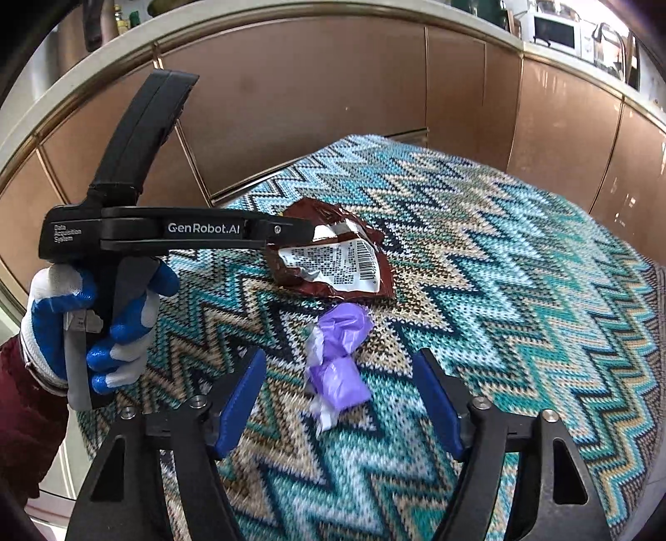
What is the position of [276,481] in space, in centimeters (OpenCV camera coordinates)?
(-3.7, 11.6, 11.3)

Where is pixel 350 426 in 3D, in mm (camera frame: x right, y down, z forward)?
(6, 83, 133)

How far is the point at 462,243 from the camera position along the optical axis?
0.709 ft

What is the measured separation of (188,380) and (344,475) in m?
0.129

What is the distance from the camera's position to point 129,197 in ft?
0.271

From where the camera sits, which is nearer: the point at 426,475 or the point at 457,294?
the point at 426,475

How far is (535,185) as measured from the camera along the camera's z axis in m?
0.819

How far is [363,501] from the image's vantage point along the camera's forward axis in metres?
0.103

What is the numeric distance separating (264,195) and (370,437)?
290 millimetres

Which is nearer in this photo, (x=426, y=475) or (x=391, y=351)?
(x=426, y=475)

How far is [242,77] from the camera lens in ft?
0.981

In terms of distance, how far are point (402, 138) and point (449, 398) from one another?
0.636 meters

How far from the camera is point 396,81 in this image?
43.5cm

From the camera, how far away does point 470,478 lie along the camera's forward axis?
43 mm

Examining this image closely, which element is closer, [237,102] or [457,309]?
[457,309]

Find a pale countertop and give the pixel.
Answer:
(257,3)

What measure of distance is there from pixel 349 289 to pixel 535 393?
0.158m

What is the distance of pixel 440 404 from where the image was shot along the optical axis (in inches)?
3.11
